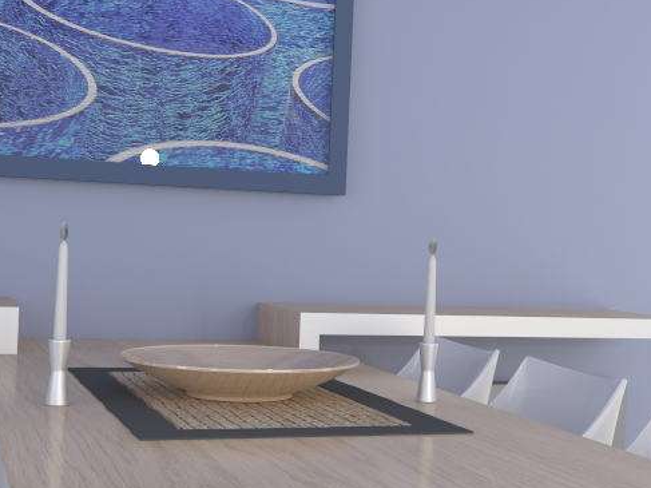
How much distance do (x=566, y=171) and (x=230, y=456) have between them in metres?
2.60

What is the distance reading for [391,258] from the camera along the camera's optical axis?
3.94m

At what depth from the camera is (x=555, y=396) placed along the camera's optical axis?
2735mm

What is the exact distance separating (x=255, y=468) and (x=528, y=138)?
260 cm

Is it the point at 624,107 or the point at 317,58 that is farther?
the point at 624,107

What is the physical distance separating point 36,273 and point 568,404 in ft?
5.58

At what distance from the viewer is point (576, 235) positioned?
4.16 meters

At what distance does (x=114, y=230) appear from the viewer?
3655mm

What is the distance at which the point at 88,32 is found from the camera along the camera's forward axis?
3.55 meters

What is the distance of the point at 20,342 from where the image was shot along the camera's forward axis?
135 inches

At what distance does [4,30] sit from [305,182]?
1.00 meters

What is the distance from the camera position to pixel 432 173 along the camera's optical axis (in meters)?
3.98

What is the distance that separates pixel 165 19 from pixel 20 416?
1.80 metres

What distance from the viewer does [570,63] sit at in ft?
13.6

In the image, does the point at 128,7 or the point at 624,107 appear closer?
the point at 128,7

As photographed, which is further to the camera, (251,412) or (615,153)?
(615,153)

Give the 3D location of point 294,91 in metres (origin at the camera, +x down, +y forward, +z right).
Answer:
(-0.48, 3.75, -0.10)

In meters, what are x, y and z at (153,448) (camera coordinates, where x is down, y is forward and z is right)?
(0.32, 1.85, -0.27)

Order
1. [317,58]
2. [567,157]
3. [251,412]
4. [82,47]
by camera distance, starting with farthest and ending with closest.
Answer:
[567,157], [317,58], [82,47], [251,412]

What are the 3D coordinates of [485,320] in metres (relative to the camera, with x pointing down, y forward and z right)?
(0.23, 3.54, 0.48)

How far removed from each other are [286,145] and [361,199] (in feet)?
1.09

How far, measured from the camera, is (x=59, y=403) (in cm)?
225

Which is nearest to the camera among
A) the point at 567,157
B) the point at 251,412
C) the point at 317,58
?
the point at 251,412
